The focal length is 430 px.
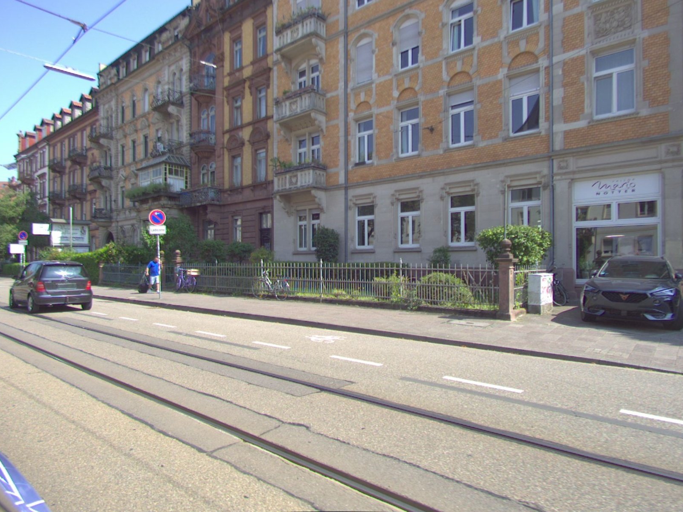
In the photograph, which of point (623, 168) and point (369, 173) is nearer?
point (623, 168)

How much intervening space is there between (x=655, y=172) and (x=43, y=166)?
6114cm

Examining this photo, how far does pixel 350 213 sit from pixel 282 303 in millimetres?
8452

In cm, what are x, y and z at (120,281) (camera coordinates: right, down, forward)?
(-1286, 144, 2469)

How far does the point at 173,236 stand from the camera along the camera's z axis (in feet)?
73.8

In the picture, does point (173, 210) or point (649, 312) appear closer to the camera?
point (649, 312)

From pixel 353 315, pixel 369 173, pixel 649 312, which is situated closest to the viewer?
pixel 649 312

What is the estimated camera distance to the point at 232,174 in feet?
89.7

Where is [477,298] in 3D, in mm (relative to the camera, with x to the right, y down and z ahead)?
(3530, 1062, 11055)

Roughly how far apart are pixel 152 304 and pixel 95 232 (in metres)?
30.9

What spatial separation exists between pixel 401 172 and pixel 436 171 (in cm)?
184

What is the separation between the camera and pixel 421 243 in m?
18.4

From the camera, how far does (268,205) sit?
24858 millimetres

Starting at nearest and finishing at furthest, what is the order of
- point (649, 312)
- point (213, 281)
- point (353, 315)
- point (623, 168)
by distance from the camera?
1. point (649, 312)
2. point (353, 315)
3. point (623, 168)
4. point (213, 281)

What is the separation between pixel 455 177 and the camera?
17.4 metres

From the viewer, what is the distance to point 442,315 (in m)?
10.5

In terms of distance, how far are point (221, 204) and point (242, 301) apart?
590 inches

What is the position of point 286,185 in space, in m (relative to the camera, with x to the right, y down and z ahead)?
(-2.88, -3.61, 22.32)

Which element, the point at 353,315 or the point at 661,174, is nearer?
the point at 353,315

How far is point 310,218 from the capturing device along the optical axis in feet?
74.7

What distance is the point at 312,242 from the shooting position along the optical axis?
2282cm

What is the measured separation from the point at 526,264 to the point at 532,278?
39 centimetres

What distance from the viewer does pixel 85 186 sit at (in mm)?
43572
